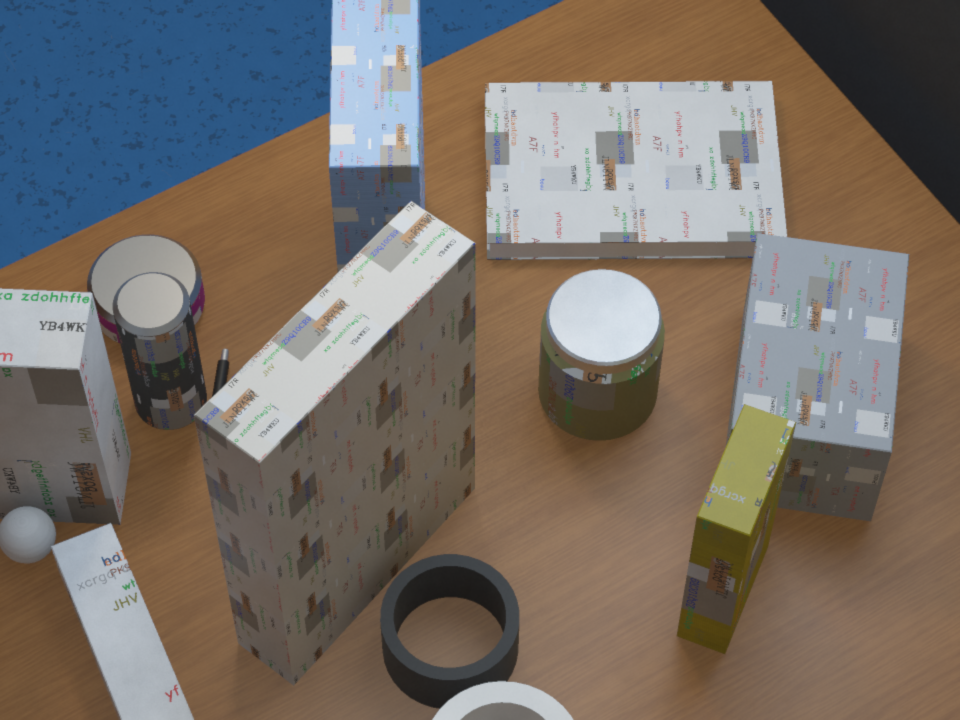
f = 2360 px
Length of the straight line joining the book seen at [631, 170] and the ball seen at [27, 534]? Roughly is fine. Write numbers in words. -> fifty-four centimetres
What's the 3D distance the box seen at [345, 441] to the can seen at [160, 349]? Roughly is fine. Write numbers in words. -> twenty-four centimetres
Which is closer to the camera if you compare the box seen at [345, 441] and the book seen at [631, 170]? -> the box
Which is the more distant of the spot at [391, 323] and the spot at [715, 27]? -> the spot at [715, 27]
